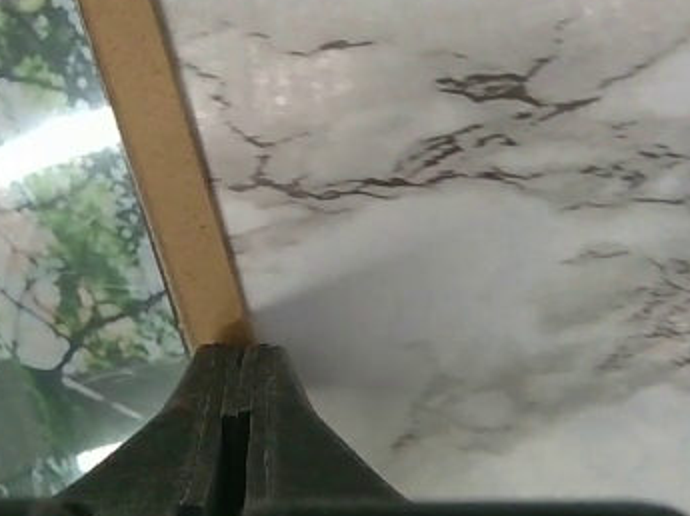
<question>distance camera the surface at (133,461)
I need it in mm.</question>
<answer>Around 88 millimetres.</answer>
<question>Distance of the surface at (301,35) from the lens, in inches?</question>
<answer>Around 5.0 inches.</answer>
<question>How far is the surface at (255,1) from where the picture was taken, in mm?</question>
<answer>The camera is 125 millimetres from the surface at (255,1).</answer>
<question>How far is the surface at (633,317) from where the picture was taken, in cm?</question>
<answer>About 13.4 centimetres from the camera.</answer>
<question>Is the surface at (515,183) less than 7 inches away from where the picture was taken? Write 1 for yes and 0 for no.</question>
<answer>1</answer>
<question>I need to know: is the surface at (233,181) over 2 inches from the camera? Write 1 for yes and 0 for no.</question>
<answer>1</answer>
